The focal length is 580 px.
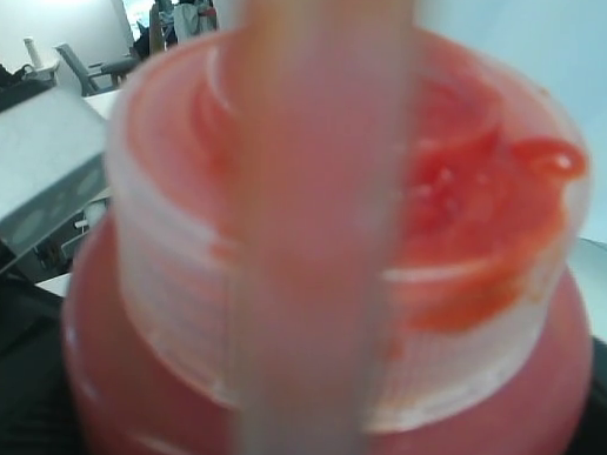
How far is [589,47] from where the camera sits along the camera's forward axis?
22.92 inches

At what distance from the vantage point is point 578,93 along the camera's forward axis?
0.620 m

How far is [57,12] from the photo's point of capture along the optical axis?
8.211ft

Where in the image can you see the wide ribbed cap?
(459, 356)

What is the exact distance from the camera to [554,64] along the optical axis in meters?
0.636

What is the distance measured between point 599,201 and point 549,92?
13.4cm

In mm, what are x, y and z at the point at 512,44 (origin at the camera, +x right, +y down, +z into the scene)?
(252, -222, 690)

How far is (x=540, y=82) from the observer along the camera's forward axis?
0.665 m

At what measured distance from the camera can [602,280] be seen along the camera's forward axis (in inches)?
27.88

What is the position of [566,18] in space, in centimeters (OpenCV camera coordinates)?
(27.6, -22.0, 59.8)

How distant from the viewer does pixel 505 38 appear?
2.292ft

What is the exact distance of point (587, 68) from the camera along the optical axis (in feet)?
1.954
